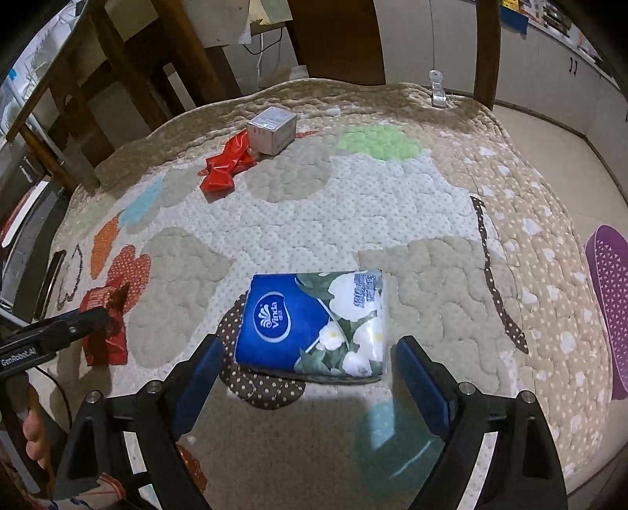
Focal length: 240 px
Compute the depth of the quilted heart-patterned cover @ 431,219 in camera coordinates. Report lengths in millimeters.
154 mm.
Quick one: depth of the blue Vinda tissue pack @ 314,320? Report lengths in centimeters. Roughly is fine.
11 cm, roughly.
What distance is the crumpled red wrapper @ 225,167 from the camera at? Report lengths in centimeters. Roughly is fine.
Around 22 cm.
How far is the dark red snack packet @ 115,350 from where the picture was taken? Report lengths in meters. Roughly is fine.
Approximately 0.15 m.
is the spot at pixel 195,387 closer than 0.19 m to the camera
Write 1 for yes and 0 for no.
1
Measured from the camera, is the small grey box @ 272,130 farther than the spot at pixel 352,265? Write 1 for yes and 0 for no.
1
